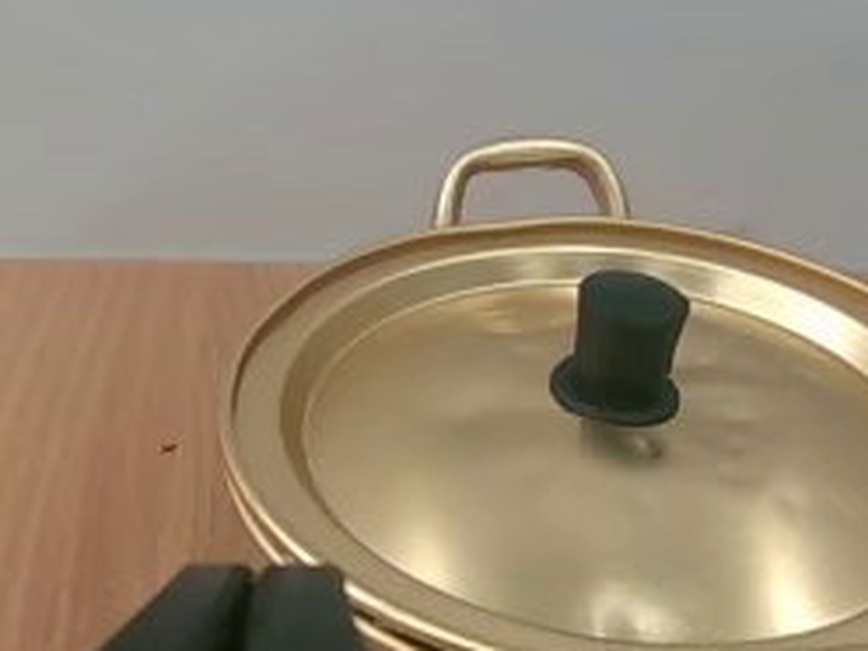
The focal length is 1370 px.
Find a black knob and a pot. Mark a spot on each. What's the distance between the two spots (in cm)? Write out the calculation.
Black knob: at (610, 379), depth: about 27.9 cm
Pot: at (666, 502), depth: about 25.9 cm
Gap in the image plane: about 2.3 cm
Depth gap = 27.9 - 25.9 = 2.0 cm
Distance = sqrt(gap in the image plane^2 + depth gap^2) = sqrt(2.3^2 + 2.0^2) = 3.0 cm
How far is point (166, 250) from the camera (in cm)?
49.5
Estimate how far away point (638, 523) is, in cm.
25.4
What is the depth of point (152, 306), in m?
0.467
